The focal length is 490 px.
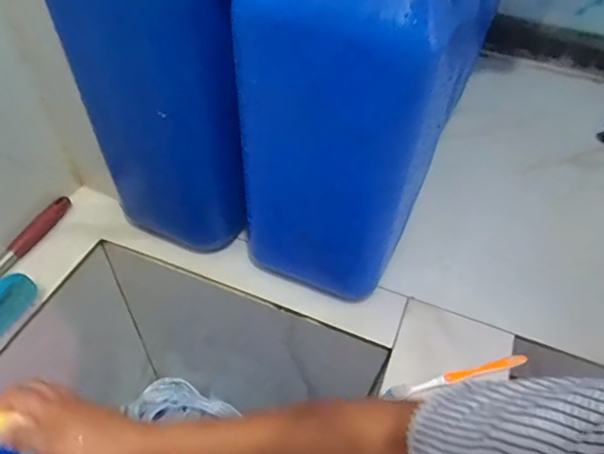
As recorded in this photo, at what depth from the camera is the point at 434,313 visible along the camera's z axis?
1.967ft

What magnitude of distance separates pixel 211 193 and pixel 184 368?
491mm

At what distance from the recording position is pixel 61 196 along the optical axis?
0.676 m

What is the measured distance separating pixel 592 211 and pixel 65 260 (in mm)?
883

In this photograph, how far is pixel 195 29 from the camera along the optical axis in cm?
40.5

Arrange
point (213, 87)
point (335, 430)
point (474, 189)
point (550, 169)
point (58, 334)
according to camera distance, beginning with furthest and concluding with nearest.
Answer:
point (474, 189) > point (550, 169) > point (58, 334) > point (213, 87) > point (335, 430)

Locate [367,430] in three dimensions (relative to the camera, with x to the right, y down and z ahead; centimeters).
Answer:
(5.2, 16.2, 38.9)

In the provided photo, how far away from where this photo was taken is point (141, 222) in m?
0.624

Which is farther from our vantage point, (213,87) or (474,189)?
(474,189)

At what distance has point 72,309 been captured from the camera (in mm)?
862

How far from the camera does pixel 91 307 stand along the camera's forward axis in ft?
2.865

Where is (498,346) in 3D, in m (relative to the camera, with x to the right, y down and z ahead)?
(0.232, 0.141, 0.577)

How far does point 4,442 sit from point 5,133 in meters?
0.385

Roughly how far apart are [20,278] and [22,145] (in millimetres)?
177

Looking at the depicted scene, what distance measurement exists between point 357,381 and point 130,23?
19.27 inches

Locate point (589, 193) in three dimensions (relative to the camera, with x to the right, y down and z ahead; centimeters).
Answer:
(50.9, -5.9, 86.9)

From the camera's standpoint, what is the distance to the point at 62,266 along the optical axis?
0.621 m

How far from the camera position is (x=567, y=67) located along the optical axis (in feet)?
3.063

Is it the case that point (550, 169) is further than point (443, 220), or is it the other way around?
point (443, 220)

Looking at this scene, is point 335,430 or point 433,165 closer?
point 335,430

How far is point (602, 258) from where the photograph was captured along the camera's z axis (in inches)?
38.29

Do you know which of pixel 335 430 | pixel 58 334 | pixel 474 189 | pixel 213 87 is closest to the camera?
pixel 335 430

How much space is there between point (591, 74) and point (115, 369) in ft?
3.454
